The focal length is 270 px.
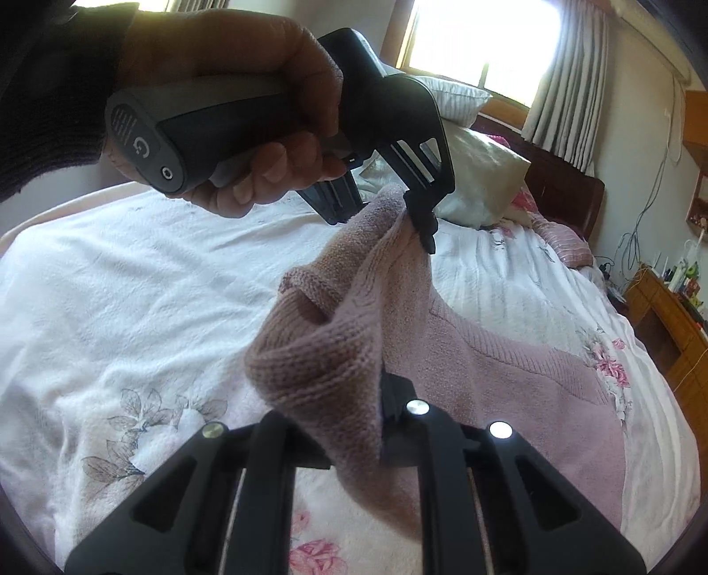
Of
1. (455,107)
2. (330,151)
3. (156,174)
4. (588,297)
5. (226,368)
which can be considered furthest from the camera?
(455,107)

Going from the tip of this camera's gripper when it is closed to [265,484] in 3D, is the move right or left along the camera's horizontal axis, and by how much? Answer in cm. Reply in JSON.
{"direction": "left", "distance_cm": 2.2}

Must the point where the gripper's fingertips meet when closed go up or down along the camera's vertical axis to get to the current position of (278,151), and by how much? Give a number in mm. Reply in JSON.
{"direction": "up", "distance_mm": 93}

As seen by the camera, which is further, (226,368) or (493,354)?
(493,354)

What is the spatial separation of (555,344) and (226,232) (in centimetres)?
57.2

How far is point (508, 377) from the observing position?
0.888 feet

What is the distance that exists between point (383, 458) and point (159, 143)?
125 millimetres

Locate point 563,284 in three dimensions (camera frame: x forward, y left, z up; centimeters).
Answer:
(61.7, -60.0, 1.8)

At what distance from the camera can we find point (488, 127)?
1317 mm

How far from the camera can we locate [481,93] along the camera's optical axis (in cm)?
63.7

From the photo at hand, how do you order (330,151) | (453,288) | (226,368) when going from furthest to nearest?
(453,288) > (226,368) > (330,151)

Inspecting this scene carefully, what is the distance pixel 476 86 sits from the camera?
4.392 ft

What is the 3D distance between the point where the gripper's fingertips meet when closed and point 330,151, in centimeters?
11.5

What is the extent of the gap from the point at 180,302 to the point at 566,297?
81.0cm

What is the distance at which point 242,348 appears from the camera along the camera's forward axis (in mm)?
252

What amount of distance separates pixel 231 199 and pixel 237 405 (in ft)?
0.561

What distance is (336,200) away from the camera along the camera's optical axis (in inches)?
9.51

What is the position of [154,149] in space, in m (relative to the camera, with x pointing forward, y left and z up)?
(0.064, 0.068, 0.048)

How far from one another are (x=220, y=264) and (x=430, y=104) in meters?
0.316

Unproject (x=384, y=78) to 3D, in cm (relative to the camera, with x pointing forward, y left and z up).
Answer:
(12.8, -1.7, 12.9)

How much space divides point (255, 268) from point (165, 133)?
0.306 metres

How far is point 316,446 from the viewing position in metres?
0.074

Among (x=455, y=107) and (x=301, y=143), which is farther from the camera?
(x=455, y=107)

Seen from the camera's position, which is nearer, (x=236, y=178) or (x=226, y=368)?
(x=236, y=178)

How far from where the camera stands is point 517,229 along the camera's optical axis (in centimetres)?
82.4

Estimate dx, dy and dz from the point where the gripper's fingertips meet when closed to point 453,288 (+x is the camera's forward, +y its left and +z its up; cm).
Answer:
(29.1, -15.7, 4.0)

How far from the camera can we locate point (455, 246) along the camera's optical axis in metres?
0.571
